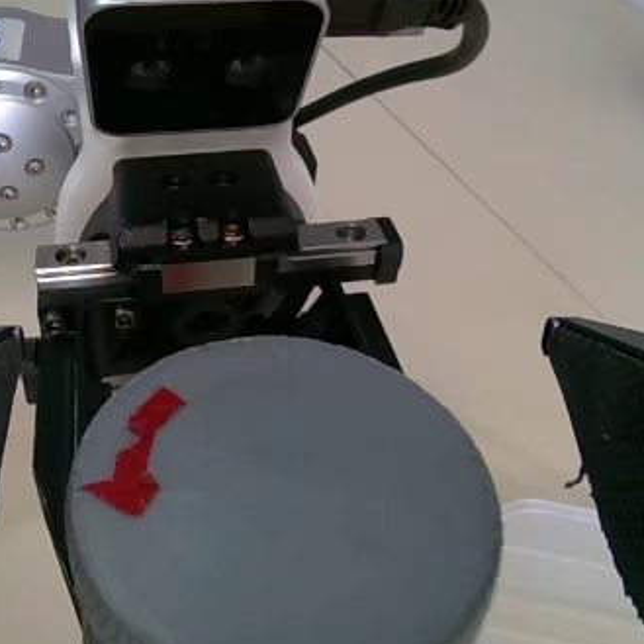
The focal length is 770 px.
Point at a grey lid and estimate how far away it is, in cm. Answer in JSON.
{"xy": [304, 574], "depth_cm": 6.9}
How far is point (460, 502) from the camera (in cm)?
8.1
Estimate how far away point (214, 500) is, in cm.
7.3
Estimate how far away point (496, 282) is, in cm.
44.3
